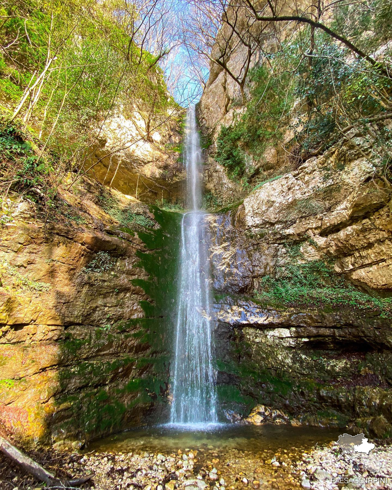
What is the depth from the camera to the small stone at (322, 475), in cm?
265.0
